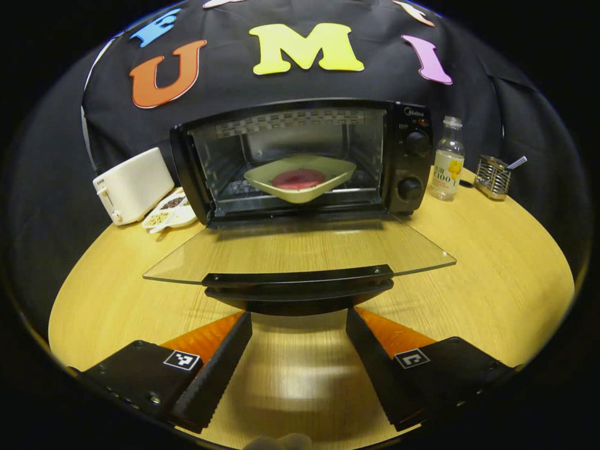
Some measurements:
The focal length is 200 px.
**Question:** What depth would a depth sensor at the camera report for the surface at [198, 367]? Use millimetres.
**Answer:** 59mm

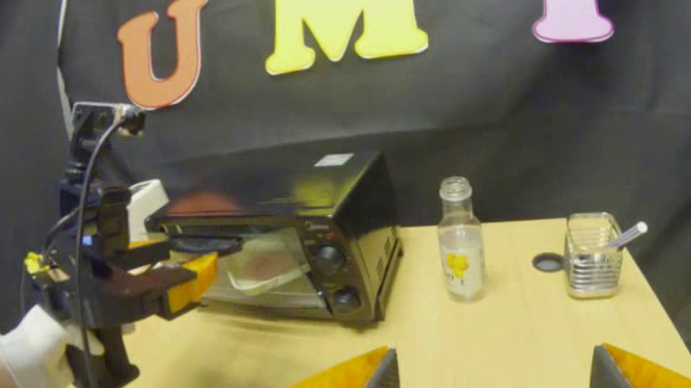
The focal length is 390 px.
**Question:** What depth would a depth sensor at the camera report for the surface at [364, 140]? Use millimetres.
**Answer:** 811mm

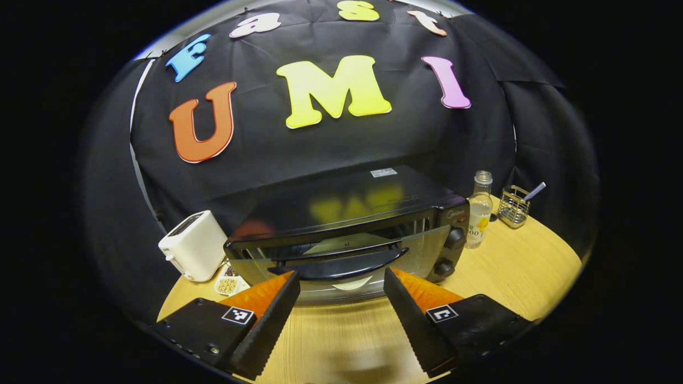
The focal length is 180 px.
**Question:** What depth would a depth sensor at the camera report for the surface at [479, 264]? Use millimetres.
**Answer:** 241mm

